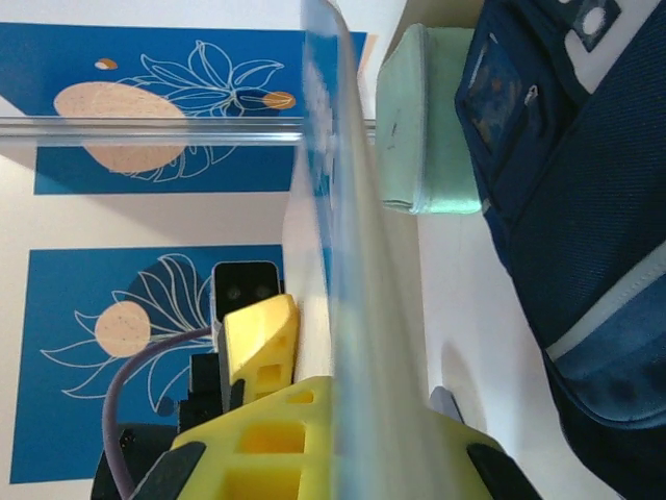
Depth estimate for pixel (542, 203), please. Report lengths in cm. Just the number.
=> 28.8
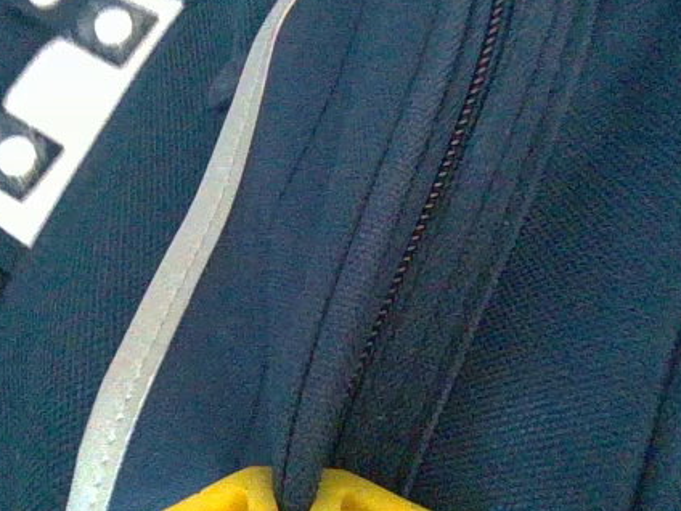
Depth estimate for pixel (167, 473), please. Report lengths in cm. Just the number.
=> 10.1
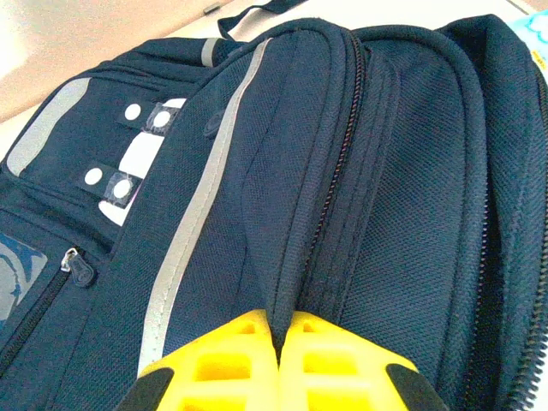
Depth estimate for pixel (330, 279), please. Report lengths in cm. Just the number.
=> 9.2
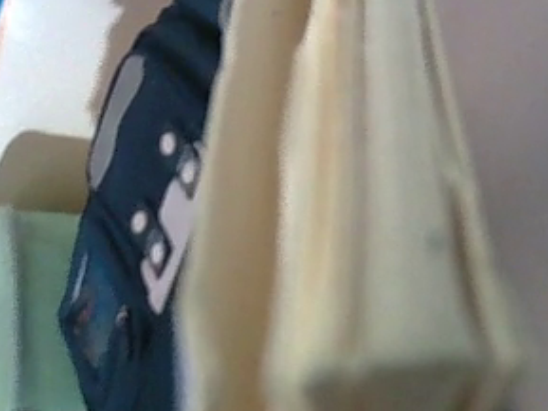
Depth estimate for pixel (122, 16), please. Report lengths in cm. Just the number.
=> 63.9
